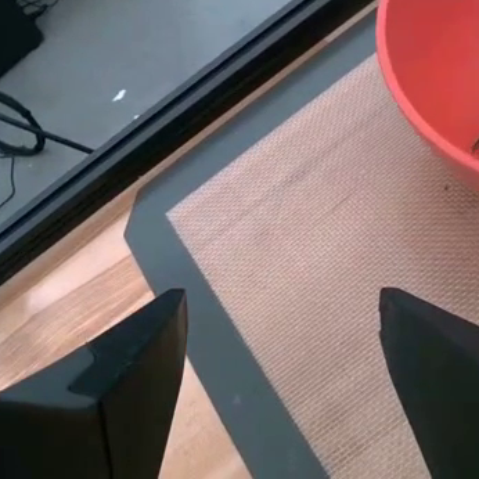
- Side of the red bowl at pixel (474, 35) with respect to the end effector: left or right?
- Right
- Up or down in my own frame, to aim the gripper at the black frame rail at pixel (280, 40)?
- Up
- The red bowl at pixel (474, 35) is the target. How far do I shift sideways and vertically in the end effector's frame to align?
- Right by 9 centimetres; up by 7 centimetres
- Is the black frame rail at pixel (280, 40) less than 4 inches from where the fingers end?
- No
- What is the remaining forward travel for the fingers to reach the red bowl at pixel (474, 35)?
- Roughly 11 centimetres
